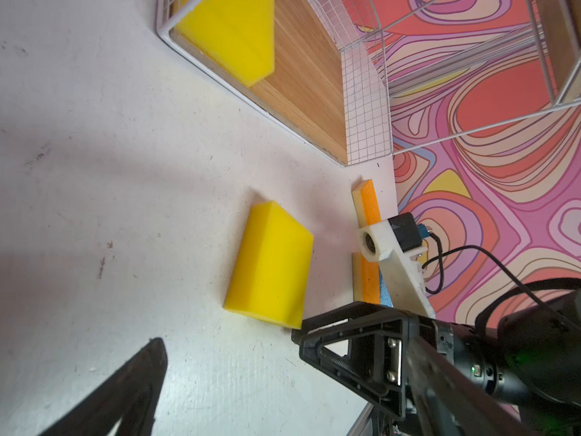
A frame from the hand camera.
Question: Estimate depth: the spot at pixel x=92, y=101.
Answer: 5.0 inches.

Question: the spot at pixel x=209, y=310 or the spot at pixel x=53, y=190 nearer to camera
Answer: The spot at pixel x=53, y=190.

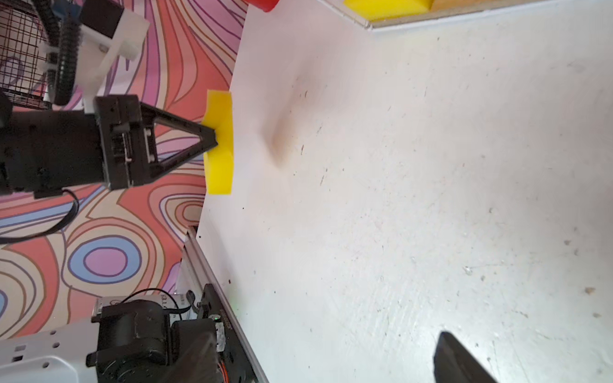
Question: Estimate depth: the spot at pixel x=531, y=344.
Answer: 5.9 inches.

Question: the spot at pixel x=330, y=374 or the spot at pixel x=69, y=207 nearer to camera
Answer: The spot at pixel x=330, y=374.

